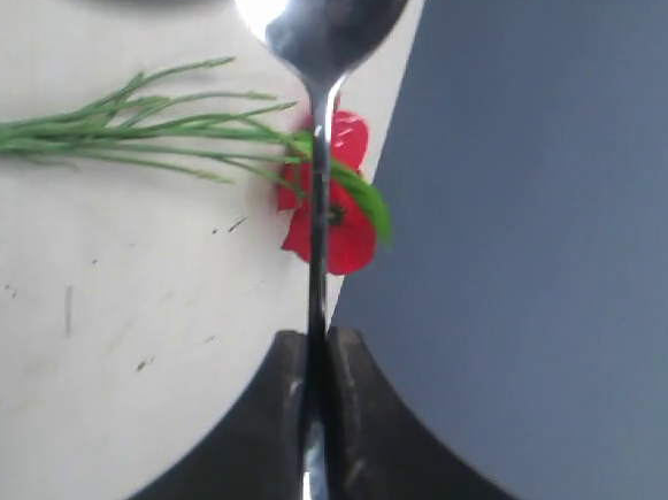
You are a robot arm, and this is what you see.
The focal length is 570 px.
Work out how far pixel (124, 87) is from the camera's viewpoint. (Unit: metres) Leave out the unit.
0.295
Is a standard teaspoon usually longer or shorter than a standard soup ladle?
A standard teaspoon is usually shorter than a soup ladle.
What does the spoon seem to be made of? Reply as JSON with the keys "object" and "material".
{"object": "spoon", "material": "metal"}
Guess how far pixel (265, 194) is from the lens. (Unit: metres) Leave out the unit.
0.426
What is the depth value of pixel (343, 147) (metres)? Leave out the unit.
0.390
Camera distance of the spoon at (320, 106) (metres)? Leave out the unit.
0.112
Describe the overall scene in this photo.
A shiny utensil runs down the middle of the view, its lower end meeting the dark fingers of a gripper. Behind it is a white surface with green stems, a red bloom and small dark specks. A plain grey-blue area fills the right side.
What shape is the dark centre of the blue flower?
The flower is red, not blue.
